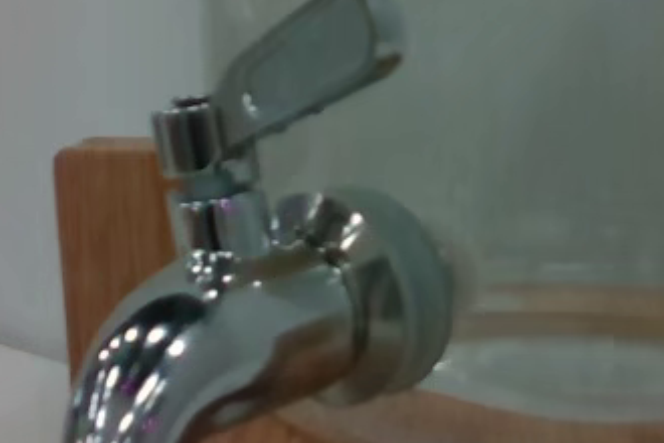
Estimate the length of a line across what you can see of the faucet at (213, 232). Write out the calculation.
Physical span: about 4.5 cm
Endpoints: (151, 118), (303, 396)
Span in the image = sqrt((303 - 151)^2 + (396 - 118)^2) = 317 px
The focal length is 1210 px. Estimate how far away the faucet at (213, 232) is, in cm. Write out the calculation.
Distance from the camera = focal length * physical span / span in the image = 1210 * 4.5 / 317 = 17.2 cm
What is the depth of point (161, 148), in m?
0.170
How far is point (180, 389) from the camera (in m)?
0.162
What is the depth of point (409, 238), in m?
0.184
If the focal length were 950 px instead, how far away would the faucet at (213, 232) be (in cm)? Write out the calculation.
Distance from the camera = focal length * physical span / span in the image = 950 * 4.5 / 317 = 13.5 cm
